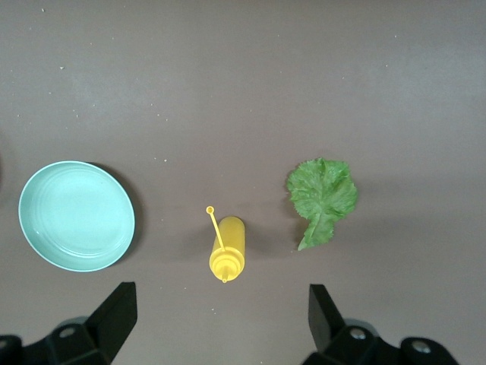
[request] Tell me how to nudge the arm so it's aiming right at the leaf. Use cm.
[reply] right by 14.8 centimetres / up by 0.8 centimetres
